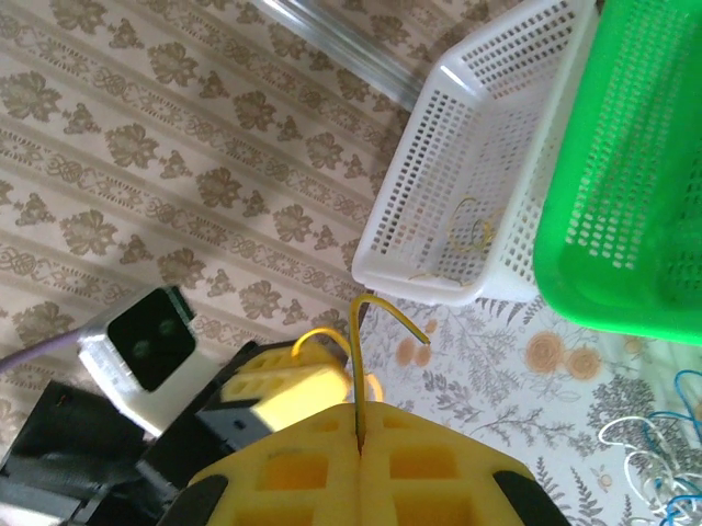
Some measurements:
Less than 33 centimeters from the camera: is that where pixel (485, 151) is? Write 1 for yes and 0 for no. 0
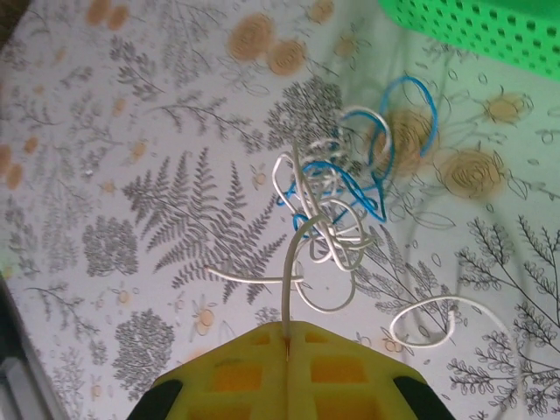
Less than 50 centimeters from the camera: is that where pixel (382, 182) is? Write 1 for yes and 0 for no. 1
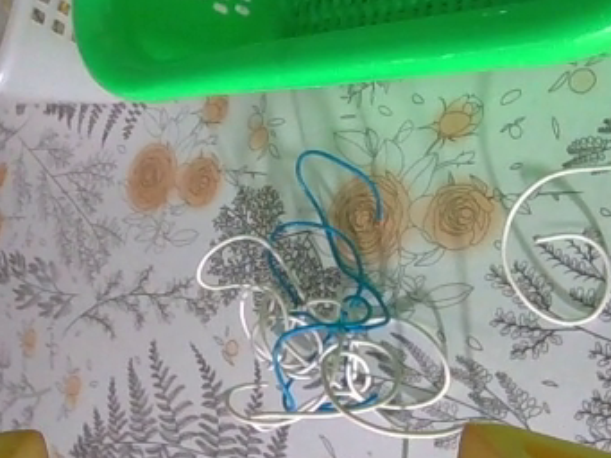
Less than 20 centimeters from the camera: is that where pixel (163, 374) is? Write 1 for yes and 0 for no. 0
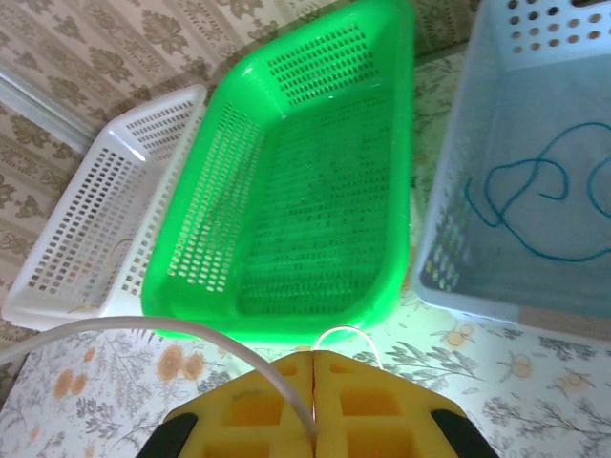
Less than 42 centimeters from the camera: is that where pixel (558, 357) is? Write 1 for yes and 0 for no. 1
